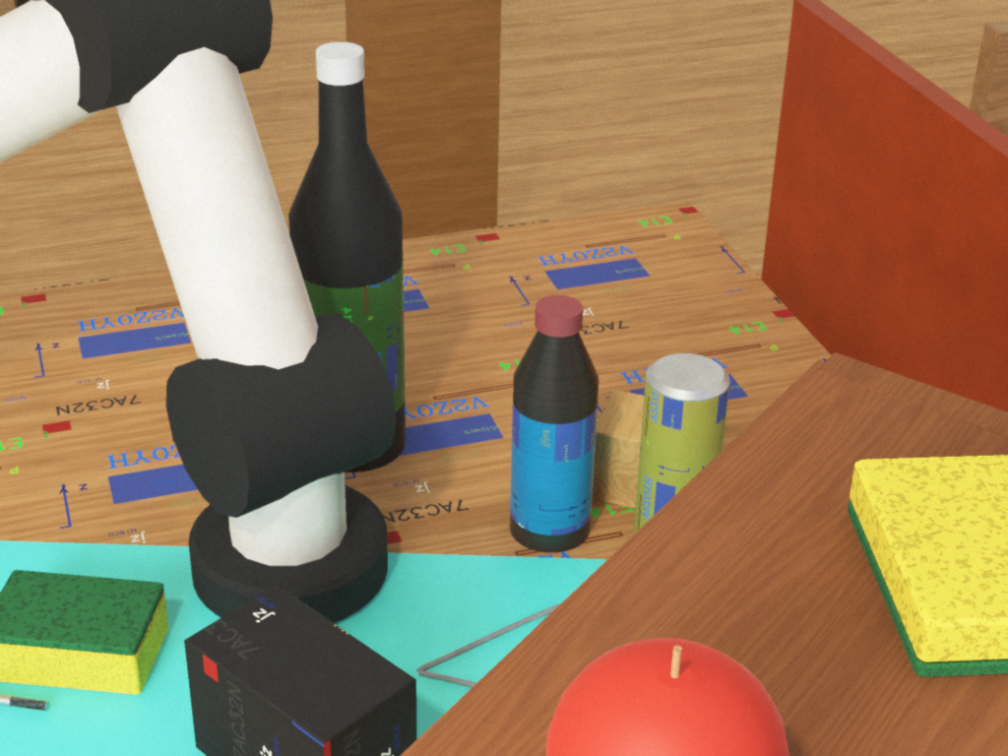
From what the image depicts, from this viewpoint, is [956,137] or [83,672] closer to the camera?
[83,672]

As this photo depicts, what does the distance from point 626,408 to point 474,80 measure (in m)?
1.51

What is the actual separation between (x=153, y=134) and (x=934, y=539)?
54.4cm

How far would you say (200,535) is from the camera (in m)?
1.06

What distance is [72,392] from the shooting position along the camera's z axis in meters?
1.27

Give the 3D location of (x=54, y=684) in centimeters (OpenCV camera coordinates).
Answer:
(-26.7, 18.2, 99.2)

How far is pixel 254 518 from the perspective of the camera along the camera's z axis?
1.02 metres

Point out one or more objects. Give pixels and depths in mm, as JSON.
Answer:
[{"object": "box", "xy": [294, 686], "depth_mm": 881}, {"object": "bolt", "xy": [24, 703], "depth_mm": 974}]

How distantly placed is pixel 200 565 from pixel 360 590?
101 millimetres

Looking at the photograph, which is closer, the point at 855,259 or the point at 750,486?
the point at 750,486

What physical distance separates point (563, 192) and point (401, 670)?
2356 mm

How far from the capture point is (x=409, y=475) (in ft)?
3.89

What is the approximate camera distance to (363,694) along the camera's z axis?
0.88 meters

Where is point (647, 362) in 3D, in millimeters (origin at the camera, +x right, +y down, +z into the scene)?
(113, -12, 1319)

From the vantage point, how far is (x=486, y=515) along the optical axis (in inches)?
45.18

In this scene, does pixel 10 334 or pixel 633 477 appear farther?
pixel 10 334

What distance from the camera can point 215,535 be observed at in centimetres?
106.5

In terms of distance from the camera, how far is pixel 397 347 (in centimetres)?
115.5
